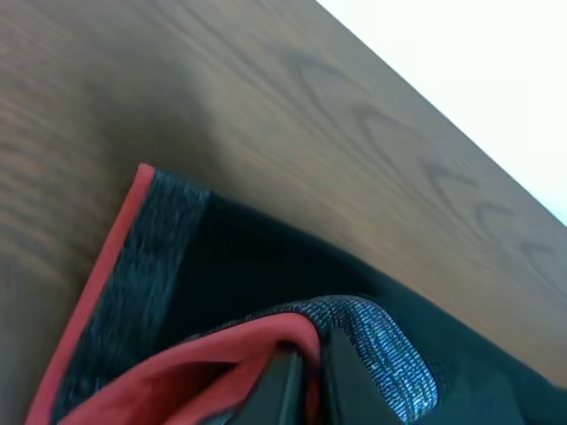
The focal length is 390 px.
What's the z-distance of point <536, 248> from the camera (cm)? 52.5 cm
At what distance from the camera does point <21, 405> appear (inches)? 7.5 in
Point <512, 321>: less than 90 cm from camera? yes
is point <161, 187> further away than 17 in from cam no
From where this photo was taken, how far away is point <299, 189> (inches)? 12.6 in
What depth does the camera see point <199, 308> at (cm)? 24.7 cm
